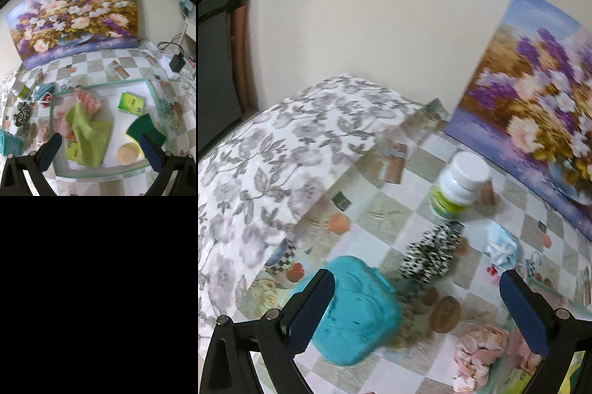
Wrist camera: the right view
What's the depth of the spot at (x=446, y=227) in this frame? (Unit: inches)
9.6

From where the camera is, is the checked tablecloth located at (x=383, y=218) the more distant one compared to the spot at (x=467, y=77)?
No.

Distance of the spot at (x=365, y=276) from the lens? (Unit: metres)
0.156

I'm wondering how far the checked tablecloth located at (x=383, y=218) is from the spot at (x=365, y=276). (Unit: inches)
5.3

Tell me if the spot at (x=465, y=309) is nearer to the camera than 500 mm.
Yes.

